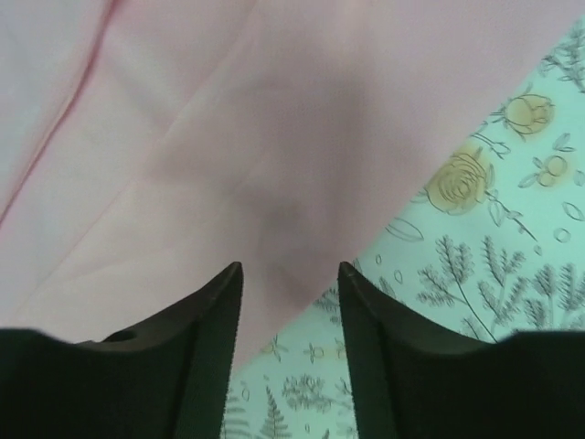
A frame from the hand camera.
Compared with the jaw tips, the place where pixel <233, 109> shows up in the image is higher.
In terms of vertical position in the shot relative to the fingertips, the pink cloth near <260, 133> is further up.
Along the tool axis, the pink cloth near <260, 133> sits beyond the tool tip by 0.051m.
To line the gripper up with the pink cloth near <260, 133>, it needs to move 0.013m left.
